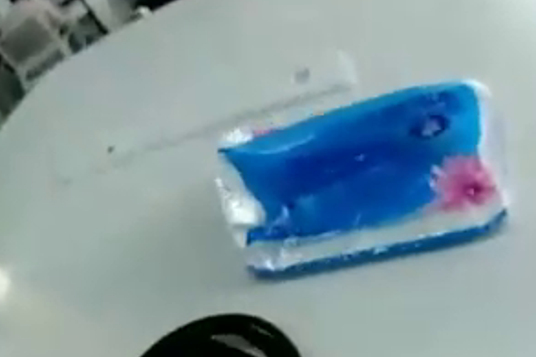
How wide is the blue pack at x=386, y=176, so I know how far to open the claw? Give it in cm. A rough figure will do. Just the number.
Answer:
7
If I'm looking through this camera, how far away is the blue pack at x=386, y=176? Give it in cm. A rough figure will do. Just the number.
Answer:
18
